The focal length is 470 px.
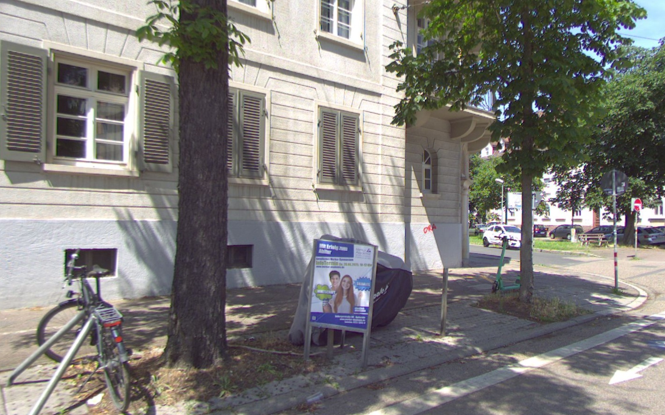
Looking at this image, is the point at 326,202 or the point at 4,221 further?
the point at 326,202

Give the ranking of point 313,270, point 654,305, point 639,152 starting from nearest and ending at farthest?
point 313,270, point 654,305, point 639,152

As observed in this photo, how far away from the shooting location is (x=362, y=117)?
1131 centimetres

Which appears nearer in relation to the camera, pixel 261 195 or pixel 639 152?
pixel 261 195

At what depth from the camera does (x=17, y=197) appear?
7064mm

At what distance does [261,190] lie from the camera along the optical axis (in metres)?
9.62

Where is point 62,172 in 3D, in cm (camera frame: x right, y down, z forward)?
(-420, -53, 743)

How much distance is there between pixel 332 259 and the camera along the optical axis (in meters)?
4.91

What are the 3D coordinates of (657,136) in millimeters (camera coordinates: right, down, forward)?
(19364, -4083, 27385)

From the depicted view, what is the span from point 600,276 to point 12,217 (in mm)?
13973

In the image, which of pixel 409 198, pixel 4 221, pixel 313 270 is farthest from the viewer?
pixel 409 198

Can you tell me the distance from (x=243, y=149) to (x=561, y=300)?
6740 mm

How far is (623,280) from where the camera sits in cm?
1266

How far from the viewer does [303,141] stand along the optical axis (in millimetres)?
10263

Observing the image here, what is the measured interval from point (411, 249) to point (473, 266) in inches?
100

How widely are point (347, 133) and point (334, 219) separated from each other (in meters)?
1.99

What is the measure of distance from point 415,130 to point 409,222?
8.12ft

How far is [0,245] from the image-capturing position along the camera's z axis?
6889mm

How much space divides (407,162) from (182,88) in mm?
8884

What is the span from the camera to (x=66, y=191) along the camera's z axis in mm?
7439

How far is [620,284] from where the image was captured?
11.7 meters

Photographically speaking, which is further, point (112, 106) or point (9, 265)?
point (112, 106)

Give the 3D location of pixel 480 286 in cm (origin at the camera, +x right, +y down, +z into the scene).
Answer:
(321, 164, 1004)
